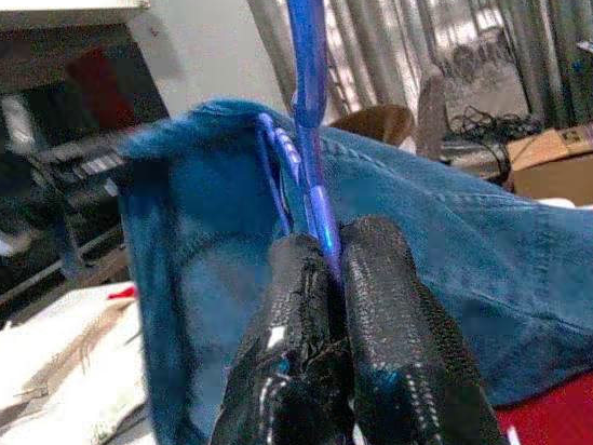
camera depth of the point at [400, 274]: 71 millimetres.
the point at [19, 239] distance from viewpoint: 261 millimetres.
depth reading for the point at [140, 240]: 266 millimetres.
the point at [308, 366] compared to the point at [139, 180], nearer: The point at [308, 366].
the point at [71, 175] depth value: 261 millimetres.
